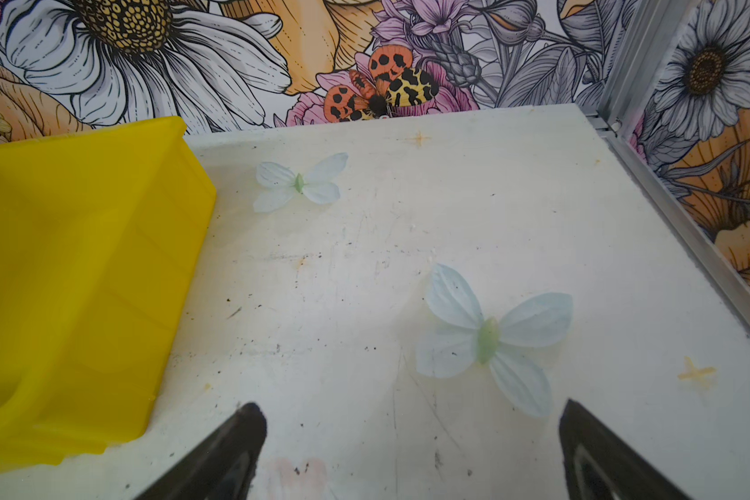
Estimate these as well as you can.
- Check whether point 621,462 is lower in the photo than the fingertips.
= yes
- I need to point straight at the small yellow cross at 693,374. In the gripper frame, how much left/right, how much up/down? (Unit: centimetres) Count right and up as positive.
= (17.1, -5.8)
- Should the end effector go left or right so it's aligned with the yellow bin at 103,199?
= left
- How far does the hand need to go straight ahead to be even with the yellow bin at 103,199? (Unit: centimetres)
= 22.1
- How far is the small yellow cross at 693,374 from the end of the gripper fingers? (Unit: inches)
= 7.5
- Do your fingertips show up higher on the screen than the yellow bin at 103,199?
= no
